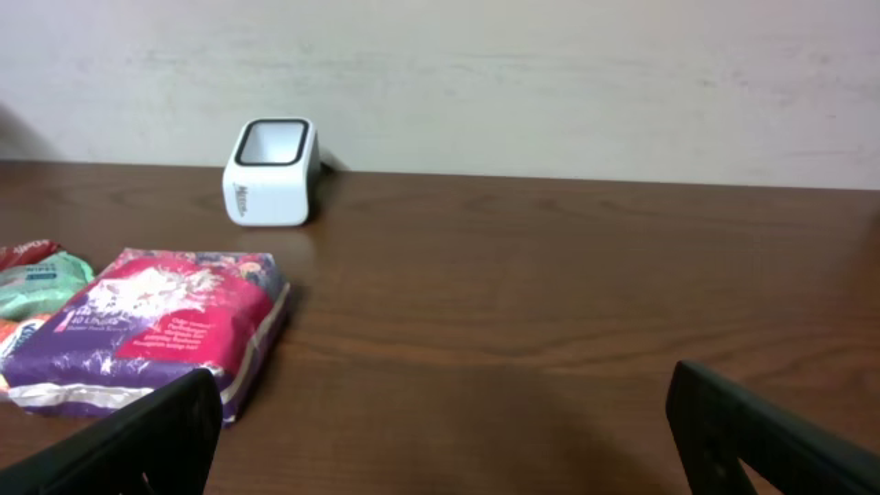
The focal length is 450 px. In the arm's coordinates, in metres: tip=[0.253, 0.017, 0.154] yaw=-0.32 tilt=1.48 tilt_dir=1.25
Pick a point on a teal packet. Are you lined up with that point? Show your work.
Teal packet: pixel (37, 286)
Spot straight below the gripper: below the image
Offset right in the image: about -0.304 m
Offset up in the image: about 0.207 m
Image right, in the arm's axes = (cos(yaw), sin(yaw)) = (cos(-0.32), sin(-0.32)) = (0.949, -0.315)
Image up, in the arm's axes = (-sin(yaw), cos(yaw)) = (0.315, 0.949)
Move = offset right * image right + offset up * image up = -0.304 * (0.949, -0.315) + 0.207 * (0.315, 0.949) = (-0.223, 0.292) m
Target = tip + move = (0.253, 0.017) + (-0.223, 0.292) = (0.030, 0.309) m
Distance to move = sqrt((-0.223)^2 + 0.292^2) = 0.367 m
Lined up (within 0.02 m)? 0.367 >= 0.02, so no
